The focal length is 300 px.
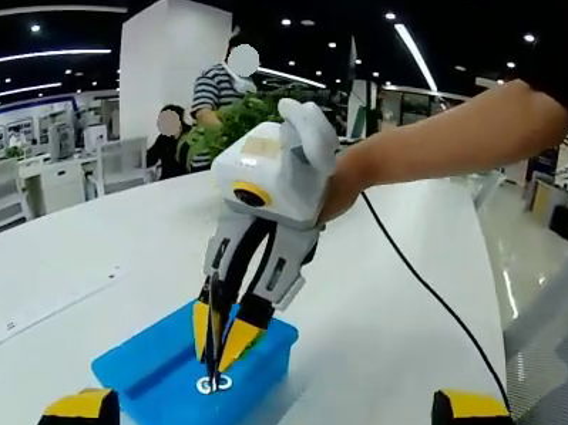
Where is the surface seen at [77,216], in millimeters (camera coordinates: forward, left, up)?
(754, 617, 11)

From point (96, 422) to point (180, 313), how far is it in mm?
241

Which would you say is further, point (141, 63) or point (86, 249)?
point (141, 63)

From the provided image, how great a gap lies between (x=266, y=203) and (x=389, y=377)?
231 millimetres

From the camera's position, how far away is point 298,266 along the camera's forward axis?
0.221 m

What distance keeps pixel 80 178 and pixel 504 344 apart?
2769 millimetres

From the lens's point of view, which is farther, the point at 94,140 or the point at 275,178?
the point at 94,140

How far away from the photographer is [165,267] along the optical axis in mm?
484

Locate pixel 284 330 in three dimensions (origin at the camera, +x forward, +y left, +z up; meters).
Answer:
(0.270, 0.000, -0.112)

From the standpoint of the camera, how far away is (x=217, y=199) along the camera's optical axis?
0.913m

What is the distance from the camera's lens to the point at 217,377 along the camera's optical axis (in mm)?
219

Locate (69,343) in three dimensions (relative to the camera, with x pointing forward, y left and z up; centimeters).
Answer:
(27.8, 26.9, -15.2)

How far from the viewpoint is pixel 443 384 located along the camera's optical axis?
0.837 ft

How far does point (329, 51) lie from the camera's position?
4899mm

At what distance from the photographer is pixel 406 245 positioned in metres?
0.632

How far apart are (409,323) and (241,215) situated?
0.914ft

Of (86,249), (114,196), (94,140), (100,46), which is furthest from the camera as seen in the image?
(100,46)

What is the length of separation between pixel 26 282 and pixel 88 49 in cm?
513.0

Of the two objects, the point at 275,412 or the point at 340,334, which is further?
the point at 340,334

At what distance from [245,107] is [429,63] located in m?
5.343

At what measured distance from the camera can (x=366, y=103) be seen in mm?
1991

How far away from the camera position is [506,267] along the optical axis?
7.963 ft

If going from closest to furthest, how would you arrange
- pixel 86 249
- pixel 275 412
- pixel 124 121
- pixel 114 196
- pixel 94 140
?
pixel 275 412 → pixel 86 249 → pixel 114 196 → pixel 94 140 → pixel 124 121
